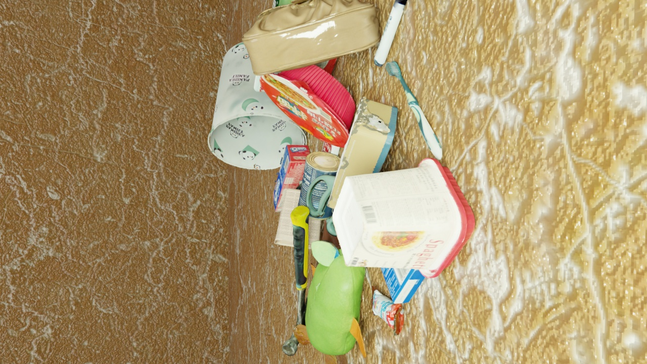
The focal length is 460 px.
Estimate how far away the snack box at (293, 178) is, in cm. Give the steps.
Edges: (298, 144), (278, 211)
Real size: about 17.2 cm
Size in pixels = sqrt((298 - 278)^2 + (211 - 144)^2) = 70 px
Distance from the camera = focal length * real size / size in pixels = 460 * 17.2 / 70 = 113.0 cm
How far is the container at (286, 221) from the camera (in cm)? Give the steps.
Edges: (292, 189), (292, 246)
Real size: about 12.1 cm
Size in pixels = 246 - 189 = 57 px
Distance from the camera = focal length * real size / size in pixels = 460 * 12.1 / 57 = 97.6 cm
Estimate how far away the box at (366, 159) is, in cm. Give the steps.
Edges: (370, 99), (334, 207)
Real size: about 16.8 cm
Size in pixels = sqrt((370 - 334)^2 + (207 - 99)^2) = 114 px
Distance from the camera = focal length * real size / size in pixels = 460 * 16.8 / 114 = 67.8 cm
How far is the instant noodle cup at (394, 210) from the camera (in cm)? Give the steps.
Edges: (332, 217), (474, 217)
Real size: about 16.1 cm
Size in pixels = 474 - 332 = 142 px
Distance from the camera = focal length * real size / size in pixels = 460 * 16.1 / 142 = 52.2 cm
